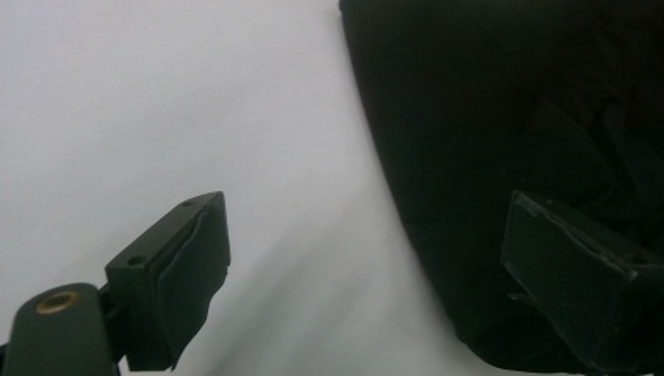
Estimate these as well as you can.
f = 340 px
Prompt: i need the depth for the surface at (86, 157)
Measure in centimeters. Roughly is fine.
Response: 14

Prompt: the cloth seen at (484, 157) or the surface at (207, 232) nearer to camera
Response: surface at (207, 232)

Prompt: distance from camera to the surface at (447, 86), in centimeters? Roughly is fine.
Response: 19

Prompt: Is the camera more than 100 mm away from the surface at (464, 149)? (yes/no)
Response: Yes.

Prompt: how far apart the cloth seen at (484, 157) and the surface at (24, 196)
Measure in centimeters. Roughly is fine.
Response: 21

